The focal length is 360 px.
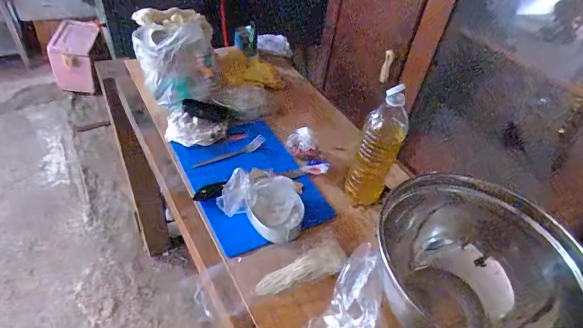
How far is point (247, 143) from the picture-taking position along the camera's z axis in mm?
830

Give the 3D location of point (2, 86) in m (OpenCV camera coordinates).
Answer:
(-1.690, -0.452, 2.127)

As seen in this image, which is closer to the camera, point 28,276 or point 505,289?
point 505,289

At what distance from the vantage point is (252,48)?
1.20m

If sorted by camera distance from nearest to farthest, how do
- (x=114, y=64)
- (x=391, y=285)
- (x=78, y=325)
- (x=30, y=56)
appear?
(x=391, y=285), (x=114, y=64), (x=78, y=325), (x=30, y=56)

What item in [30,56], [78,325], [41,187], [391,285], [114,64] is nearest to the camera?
[391,285]

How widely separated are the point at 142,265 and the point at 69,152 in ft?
3.00

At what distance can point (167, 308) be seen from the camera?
1455 mm

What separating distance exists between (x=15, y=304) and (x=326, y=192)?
141.5 cm

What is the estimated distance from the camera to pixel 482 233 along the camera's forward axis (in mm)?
597

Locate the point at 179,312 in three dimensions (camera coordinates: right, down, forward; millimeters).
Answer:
(-442, 588, 1439)

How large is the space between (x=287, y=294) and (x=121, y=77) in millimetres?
694

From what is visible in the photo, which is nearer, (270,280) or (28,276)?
(270,280)

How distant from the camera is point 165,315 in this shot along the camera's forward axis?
1435 millimetres

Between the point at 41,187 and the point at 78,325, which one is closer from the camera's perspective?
the point at 78,325

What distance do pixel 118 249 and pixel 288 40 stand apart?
1.22m

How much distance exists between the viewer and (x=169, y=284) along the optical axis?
1538 mm

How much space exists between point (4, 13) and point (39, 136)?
2.535ft

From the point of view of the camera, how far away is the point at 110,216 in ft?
5.92

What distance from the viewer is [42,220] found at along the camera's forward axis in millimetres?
1736

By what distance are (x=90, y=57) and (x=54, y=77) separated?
0.900ft

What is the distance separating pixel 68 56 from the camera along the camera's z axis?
2117 millimetres

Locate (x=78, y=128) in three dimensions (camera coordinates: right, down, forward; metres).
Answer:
(-1.248, -0.206, 2.137)
